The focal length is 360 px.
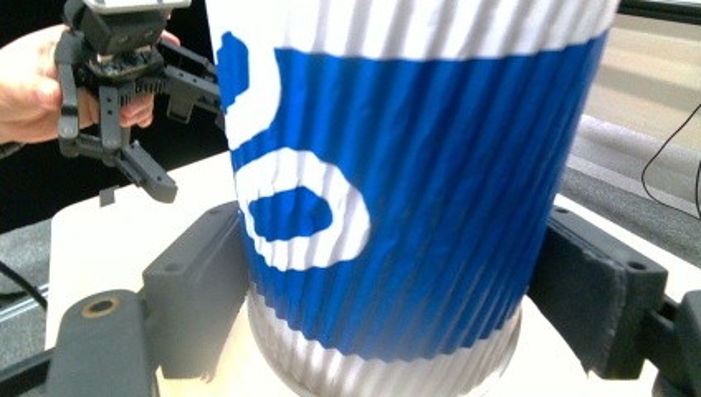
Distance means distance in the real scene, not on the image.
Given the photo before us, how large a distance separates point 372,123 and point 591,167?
1871mm

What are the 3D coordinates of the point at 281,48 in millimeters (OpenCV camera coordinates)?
(-9, -19, 46)

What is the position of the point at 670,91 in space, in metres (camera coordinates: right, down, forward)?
(1.117, -0.370, 1.244)

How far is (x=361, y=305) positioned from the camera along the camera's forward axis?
0.201 feet

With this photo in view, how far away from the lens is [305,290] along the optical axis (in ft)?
0.208

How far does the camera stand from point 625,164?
5.118 feet

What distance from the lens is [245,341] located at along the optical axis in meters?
0.344

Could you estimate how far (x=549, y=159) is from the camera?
0.180ft

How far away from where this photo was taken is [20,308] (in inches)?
46.29

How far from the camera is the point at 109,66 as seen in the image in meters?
0.235

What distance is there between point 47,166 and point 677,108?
7.194 ft

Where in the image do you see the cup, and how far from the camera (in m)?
[397,174], 0.050 m

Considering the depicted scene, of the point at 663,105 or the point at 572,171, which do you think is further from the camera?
the point at 572,171

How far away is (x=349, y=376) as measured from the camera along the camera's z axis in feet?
0.226

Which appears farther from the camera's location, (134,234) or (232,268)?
(134,234)

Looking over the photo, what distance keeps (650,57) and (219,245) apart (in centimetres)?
167.3

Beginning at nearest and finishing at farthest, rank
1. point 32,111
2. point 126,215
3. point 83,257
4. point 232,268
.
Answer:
1. point 232,268
2. point 32,111
3. point 83,257
4. point 126,215

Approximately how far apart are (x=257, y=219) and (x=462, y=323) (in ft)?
0.136
